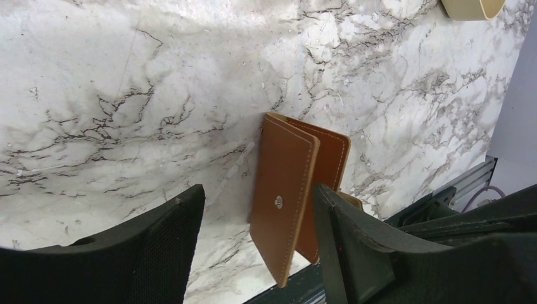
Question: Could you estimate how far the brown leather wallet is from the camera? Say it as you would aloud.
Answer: Seventeen centimetres

